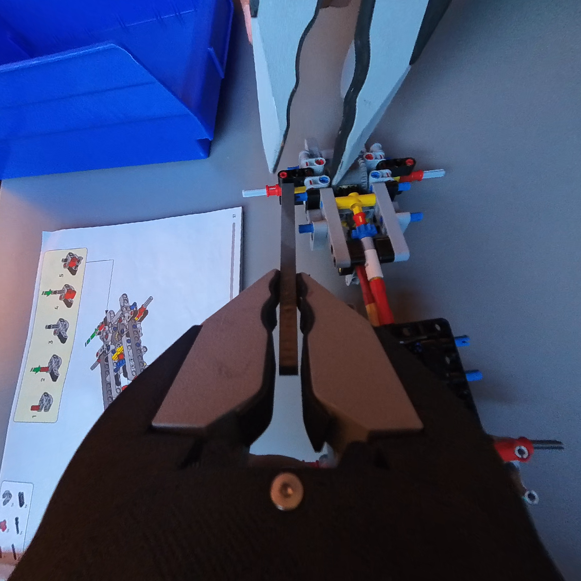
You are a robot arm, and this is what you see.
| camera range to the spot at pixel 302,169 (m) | 0.175 |
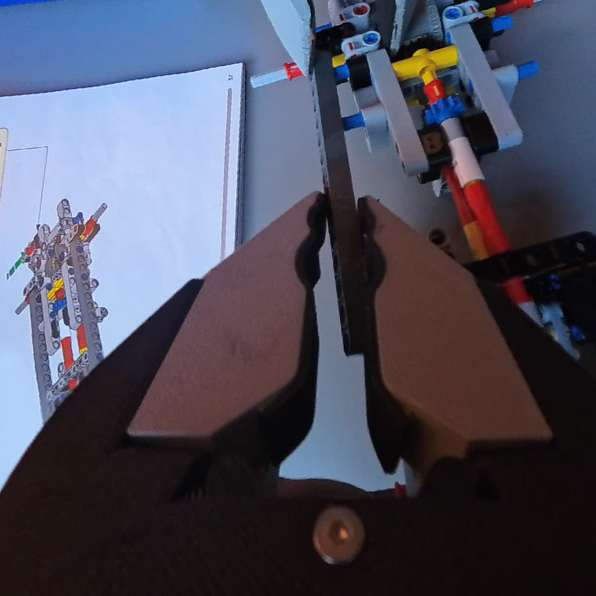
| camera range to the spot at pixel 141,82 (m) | 0.228 |
